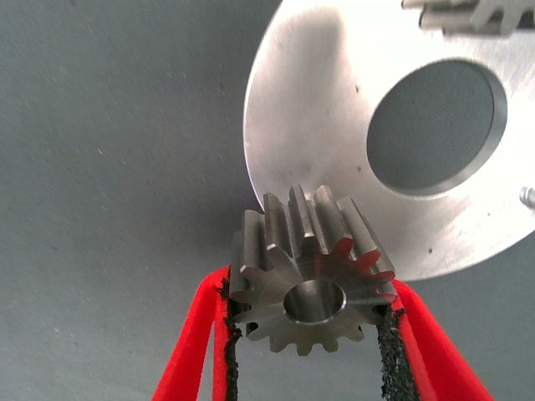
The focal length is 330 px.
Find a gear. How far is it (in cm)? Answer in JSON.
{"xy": [311, 275], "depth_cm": 7.7}
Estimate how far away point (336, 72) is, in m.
0.103
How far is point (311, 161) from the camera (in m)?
0.117
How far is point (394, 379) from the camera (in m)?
0.076
